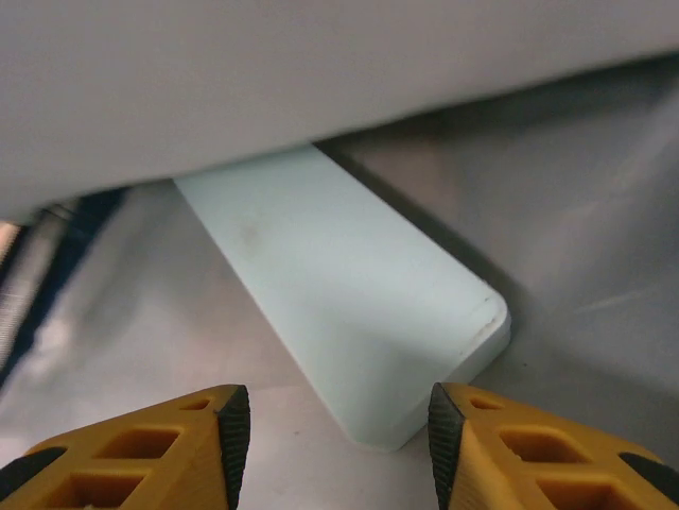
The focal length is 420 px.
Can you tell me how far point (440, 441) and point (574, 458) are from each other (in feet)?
0.091

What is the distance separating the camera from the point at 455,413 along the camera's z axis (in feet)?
0.250

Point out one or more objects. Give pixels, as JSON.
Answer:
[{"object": "pencil case", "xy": [349, 298]}]

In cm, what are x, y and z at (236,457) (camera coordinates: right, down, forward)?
(-2.1, 4.1, 8.3)

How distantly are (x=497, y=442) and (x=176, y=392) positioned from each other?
0.142m

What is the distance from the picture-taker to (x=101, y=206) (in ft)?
0.718

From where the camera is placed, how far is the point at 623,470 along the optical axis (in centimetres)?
5.9

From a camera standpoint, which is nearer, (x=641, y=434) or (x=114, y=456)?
(x=114, y=456)

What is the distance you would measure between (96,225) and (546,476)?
0.228 m

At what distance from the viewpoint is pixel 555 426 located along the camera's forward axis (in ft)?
0.233

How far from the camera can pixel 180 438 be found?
6.8 cm

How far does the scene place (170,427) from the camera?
0.071m

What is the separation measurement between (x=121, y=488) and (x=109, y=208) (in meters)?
0.196

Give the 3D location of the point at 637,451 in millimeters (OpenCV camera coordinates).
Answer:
(46, 31, 64)

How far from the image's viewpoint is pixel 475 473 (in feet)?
0.216

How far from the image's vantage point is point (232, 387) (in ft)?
0.286

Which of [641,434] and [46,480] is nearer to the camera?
[46,480]
